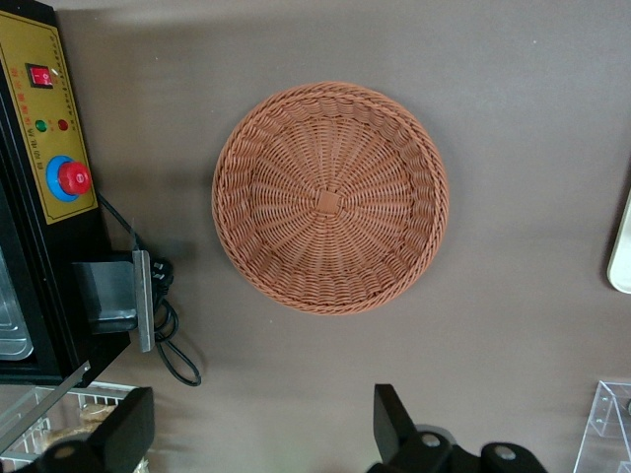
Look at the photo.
What's the depth to the basket located at 329,197? No need to be exact. About 50 cm
Estimate how far from the lens the spot at 475,336 is. No need to be exact. About 57 cm
Checking: how far is the spot at 399,376 from my camera right now? No need to be exact. About 60 cm
Where along the depth axis is the spot at 398,57, counting from the camera? No need to be exact. About 46 cm
How far is the spot at 237,103 away from the basket located at 329,197? No need to be exact. About 17 cm
Please report the distance between the lens and the spot at 459,174. No need to be exact. About 49 cm
